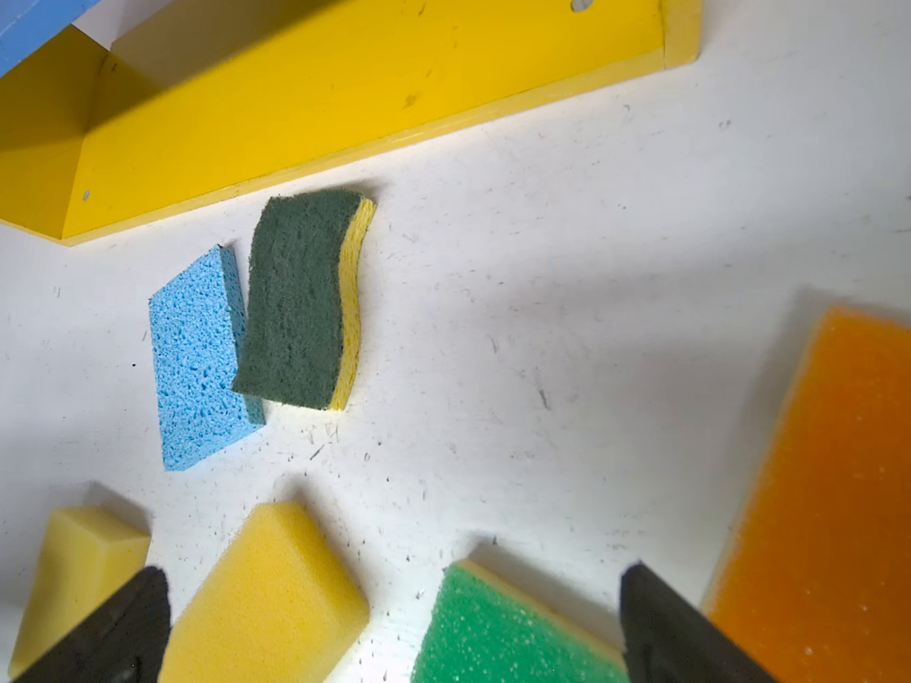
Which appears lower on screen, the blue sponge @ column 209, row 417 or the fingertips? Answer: the fingertips
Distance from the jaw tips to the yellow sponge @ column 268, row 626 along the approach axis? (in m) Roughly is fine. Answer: 0.07
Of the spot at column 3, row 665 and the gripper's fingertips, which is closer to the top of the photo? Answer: the gripper's fingertips
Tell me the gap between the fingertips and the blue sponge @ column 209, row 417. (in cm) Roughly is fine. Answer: 21
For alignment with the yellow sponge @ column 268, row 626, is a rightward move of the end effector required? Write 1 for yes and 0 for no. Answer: 0
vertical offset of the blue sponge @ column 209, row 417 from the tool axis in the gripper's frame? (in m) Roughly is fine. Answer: down by 0.08
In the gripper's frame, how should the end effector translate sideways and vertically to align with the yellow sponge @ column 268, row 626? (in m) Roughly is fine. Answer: left by 0.06, down by 0.12
